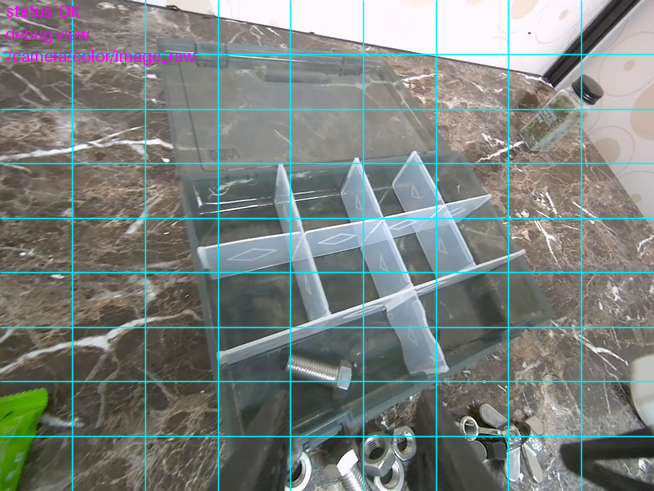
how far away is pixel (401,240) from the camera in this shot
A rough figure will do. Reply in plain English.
Close to 312 millimetres.
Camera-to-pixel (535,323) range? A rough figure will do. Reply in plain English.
Its depth is about 250 millimetres.
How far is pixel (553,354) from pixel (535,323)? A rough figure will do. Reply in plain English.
I'd say 91 millimetres.
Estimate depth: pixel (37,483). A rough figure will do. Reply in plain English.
179 millimetres.
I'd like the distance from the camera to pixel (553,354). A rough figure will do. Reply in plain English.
It's 300 millimetres away.
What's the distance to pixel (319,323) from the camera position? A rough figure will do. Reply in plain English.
Its depth is about 200 millimetres.
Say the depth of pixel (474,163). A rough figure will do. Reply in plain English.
Roughly 406 millimetres from the viewpoint.
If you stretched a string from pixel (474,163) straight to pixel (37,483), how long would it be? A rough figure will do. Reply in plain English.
Best guess: 506 millimetres.
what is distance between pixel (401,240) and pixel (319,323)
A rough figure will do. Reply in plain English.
Around 153 millimetres.
